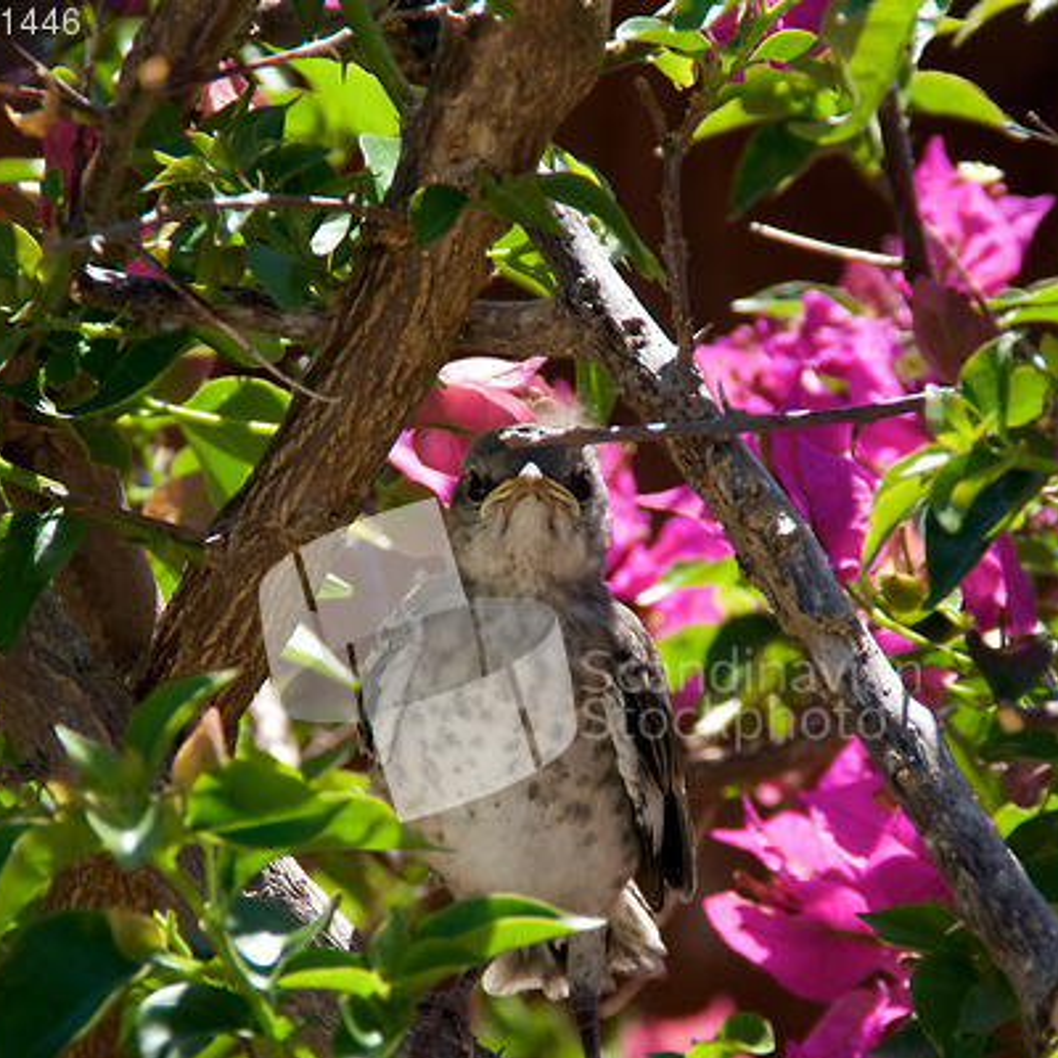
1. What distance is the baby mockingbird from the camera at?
Roughly 19.9 in.
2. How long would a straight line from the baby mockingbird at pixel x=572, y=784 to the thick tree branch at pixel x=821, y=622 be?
Roughly 5.1 in.
